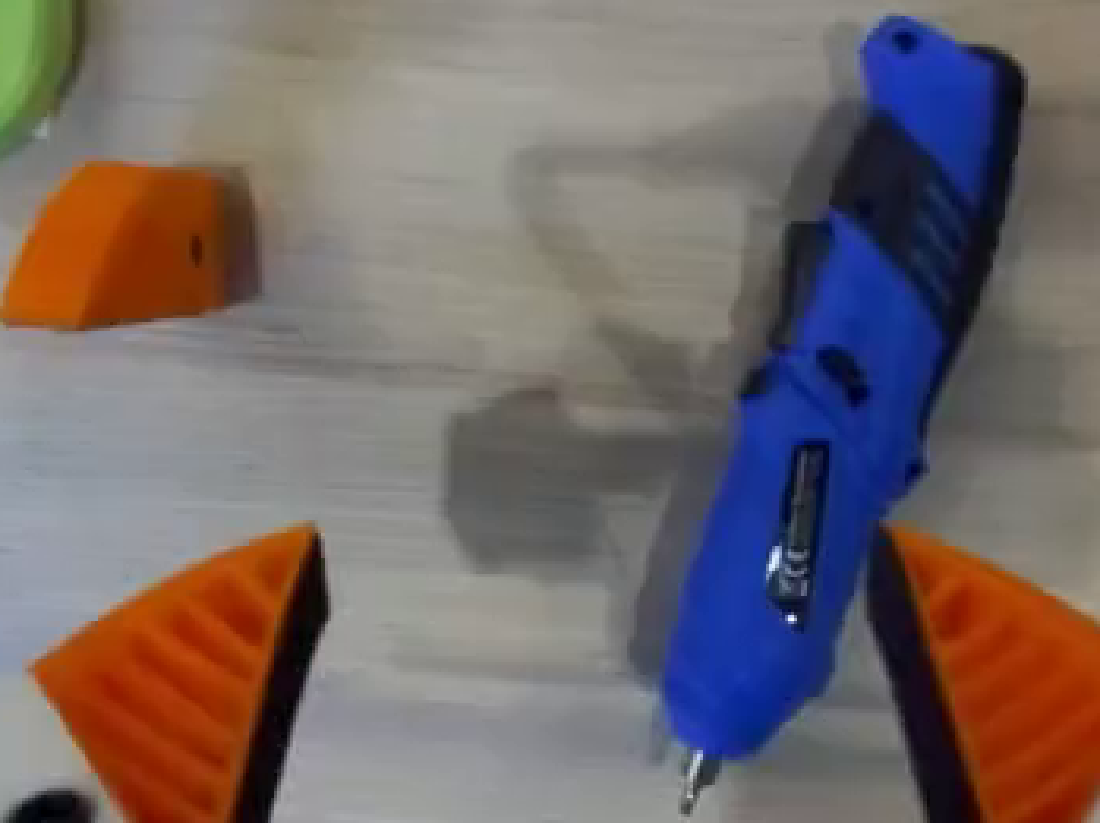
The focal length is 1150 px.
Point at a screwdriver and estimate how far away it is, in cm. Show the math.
Pixel: (830, 502)
Opposite edges: (721, 760), (957, 41)
Span in pixels = √((957 − 721)² + (760 − 41)²) = 757 px
Actual span ≈ 19.9 cm
Depth = focal length × actual span / span in pixels = 1150 × 19.9 / 757 = 30.2 cm
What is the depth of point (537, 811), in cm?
37.5
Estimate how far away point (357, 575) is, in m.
0.360
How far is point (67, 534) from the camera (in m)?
0.361
